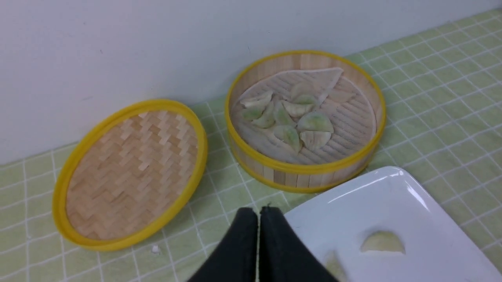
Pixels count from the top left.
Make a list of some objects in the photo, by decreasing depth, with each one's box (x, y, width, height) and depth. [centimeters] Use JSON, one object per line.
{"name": "dumpling", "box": [290, 81, 24, 18], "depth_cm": 64.2}
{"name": "dumpling", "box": [328, 89, 28, 14], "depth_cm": 62.4}
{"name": "dumpling", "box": [293, 94, 25, 11], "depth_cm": 61.5}
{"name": "dumpling", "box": [240, 90, 33, 18], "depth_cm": 61.1}
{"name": "dumpling", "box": [282, 101, 33, 17], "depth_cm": 59.4}
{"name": "dumpling", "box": [273, 101, 23, 26], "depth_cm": 58.9}
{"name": "dumpling", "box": [241, 107, 24, 14], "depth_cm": 58.8}
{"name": "dumpling", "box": [251, 101, 24, 27], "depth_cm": 58.3}
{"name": "dumpling", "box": [298, 112, 36, 21], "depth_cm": 57.8}
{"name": "woven bamboo steamer lid", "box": [53, 99, 154, 152], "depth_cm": 57.2}
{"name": "dumpling", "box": [273, 125, 29, 28], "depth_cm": 56.5}
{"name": "dumpling", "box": [300, 131, 31, 20], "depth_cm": 56.2}
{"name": "round bamboo steamer basket", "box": [225, 51, 161, 142], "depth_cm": 52.6}
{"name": "white plastic tray", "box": [285, 166, 217, 116], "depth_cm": 52.0}
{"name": "dumpling", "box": [360, 231, 46, 23], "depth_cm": 47.9}

